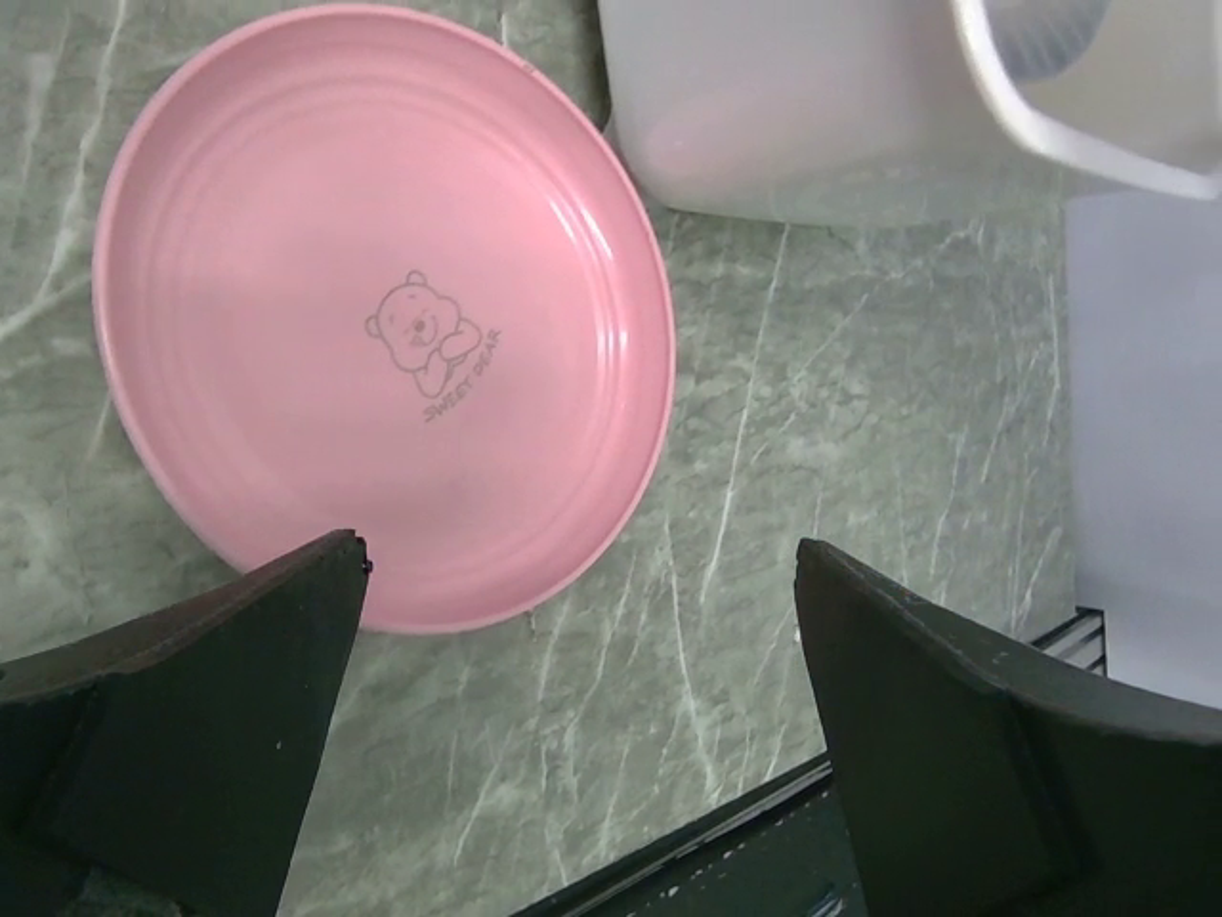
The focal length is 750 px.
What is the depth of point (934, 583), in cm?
51.0
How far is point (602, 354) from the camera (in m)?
0.310
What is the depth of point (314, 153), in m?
0.243
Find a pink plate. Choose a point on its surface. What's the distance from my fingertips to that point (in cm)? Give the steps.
Where the fingertips would meet: pixel (578, 552), depth: about 14.9 cm
Pink plate: pixel (384, 308), depth: about 25.8 cm
Ahead = object depth - fingertip depth = 25.8 - 14.9 = 10.9 cm
Right of the fingertips: about -7.1 cm
Down from the fingertips: about -7.1 cm
Straight-line distance = sqrt(ahead^2 + right^2 + down^2) = sqrt(10.9^2 + (-7.1)^2 + (-7.1)^2) = 14.8 cm
